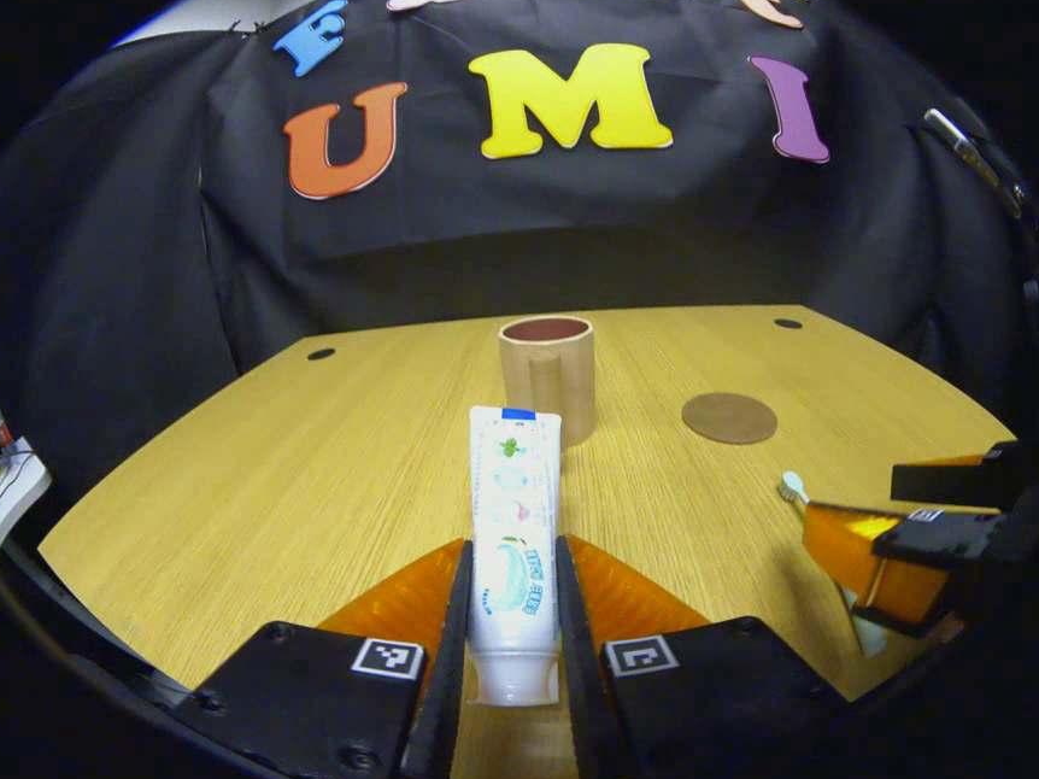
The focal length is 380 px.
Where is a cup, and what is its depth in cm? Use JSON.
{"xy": [549, 363], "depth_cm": 24.1}
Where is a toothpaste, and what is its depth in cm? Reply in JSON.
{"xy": [512, 523], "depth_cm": 13.3}
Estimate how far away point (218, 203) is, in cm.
55.7
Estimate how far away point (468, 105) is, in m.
0.51
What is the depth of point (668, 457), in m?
0.26
